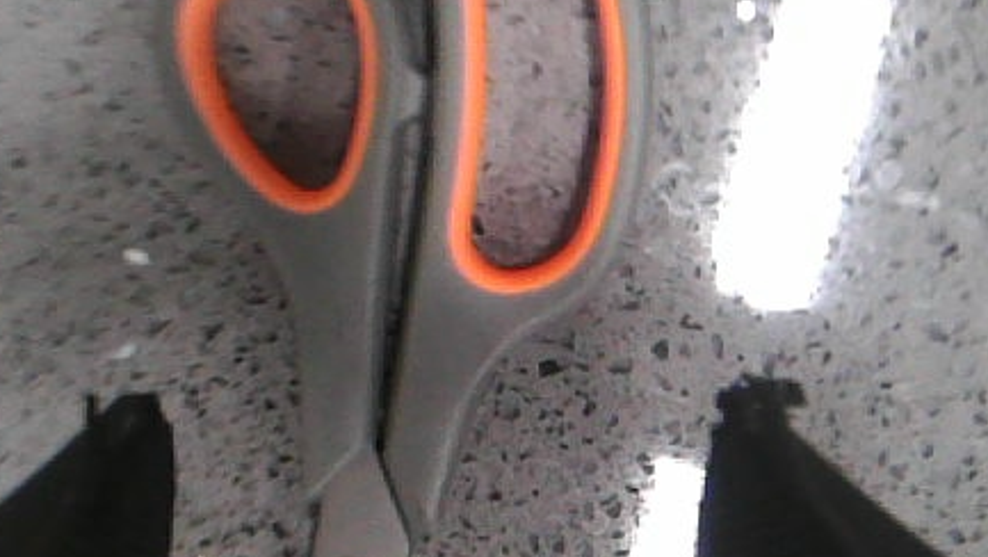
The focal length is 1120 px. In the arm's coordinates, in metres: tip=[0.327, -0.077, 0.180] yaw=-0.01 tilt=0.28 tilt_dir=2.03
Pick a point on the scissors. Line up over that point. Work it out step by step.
Scissors: at (331, 236)
Going straight down, the gripper lands at: (479, 337)
Gap right in the picture ≈ -0.024 m
Gap up in the picture ≈ 0.015 m
Picture right, in the arm's axes = (cos(yaw), sin(yaw)) = (cos(-0.01), sin(-0.01)) = (1.000, -0.010)
Picture up, in the arm's axes = (-sin(yaw), cos(yaw)) = (0.010, 1.000)
Move = gap right * picture right + gap up * picture up = -0.024 * (1.000, -0.010) + 0.015 * (0.010, 1.000) = (-0.024, 0.015) m
New position = tip + move = (0.327, -0.077) + (-0.024, 0.015) = (0.303, -0.062) m
Length of the move = sqrt((-0.024)^2 + 0.015^2) = 0.028 m
Lined up before moving (within 0.02 m)? 0.028 >= 0.02, so no
